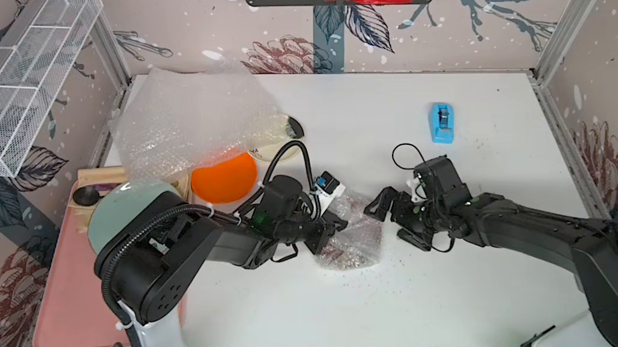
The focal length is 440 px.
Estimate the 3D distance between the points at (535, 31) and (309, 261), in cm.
84.0
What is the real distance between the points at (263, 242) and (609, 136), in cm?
83.6
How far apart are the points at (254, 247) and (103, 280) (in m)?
0.254
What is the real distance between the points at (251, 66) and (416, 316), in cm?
76.0
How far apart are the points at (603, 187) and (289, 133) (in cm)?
75.4
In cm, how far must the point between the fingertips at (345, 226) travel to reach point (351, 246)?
6.3
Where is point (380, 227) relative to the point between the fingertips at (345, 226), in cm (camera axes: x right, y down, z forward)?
7.3, 0.5, 1.1
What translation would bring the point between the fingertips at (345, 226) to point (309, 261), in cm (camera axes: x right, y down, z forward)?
-7.5, 6.9, -1.6
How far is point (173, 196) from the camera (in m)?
0.562
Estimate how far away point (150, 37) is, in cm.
117.5
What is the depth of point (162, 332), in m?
0.561
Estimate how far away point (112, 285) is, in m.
0.484
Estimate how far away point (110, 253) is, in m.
0.496
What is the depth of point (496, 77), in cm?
122.5
